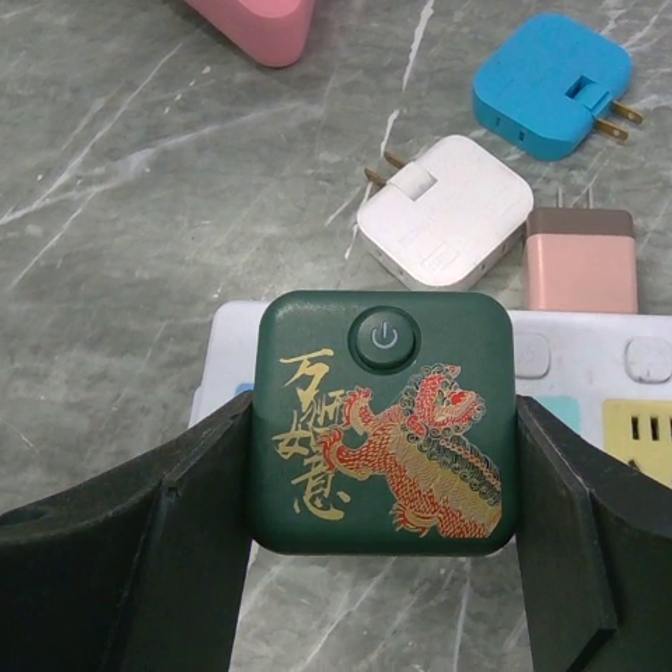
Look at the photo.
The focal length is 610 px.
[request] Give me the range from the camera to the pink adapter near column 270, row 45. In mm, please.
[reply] It's about 289 mm away.
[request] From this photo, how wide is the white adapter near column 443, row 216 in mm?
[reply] I'd put it at 66 mm.
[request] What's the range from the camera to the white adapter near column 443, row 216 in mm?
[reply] That's 250 mm.
